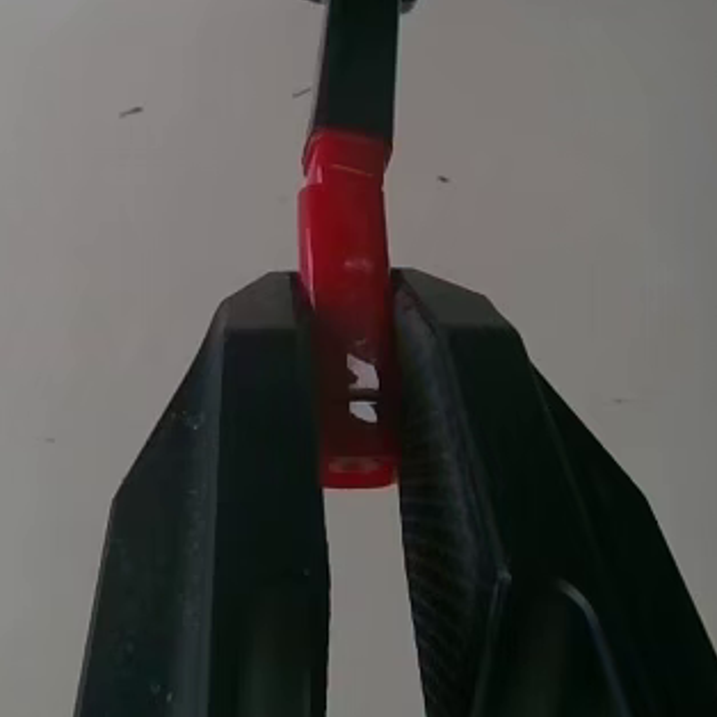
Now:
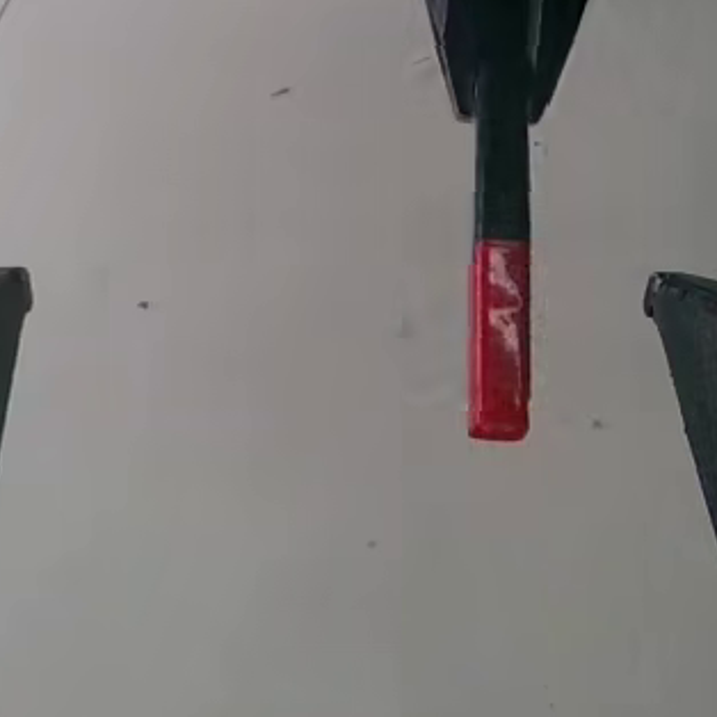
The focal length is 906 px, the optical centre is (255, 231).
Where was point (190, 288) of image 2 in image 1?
[25, 343]
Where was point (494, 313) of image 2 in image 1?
moved
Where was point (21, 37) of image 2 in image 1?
out of view
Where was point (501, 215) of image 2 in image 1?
moved
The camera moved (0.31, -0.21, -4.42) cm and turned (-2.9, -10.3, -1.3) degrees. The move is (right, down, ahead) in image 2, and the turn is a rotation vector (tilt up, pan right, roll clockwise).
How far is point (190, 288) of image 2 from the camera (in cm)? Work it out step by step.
Same point in image 1: (25, 343)
Lens distortion: small
Corrected for the turn = (25, 343) rotated by (2.9, 10.3, 1.3) degrees = (191, 291)
Disparity in y = 291 - 288 = 3 px, too small to triangulate
Depth ≈ 25.9 cm
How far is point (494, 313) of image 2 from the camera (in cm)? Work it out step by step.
Same point in image 1: it moved, so can't triangulate
Depth ≈ 14.2 cm
